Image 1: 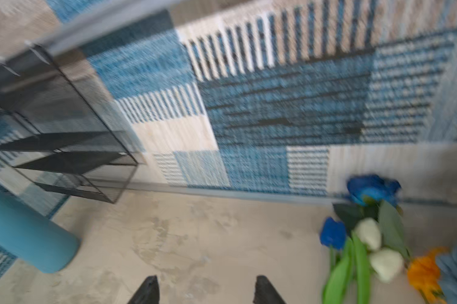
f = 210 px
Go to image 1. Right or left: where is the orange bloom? right
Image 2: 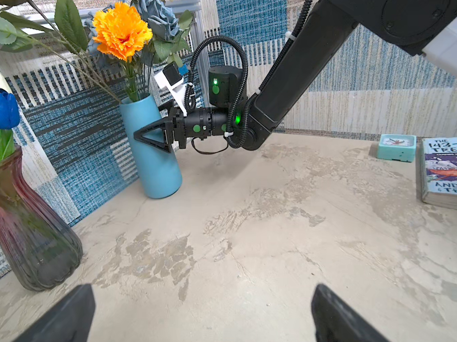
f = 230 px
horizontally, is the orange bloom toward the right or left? left
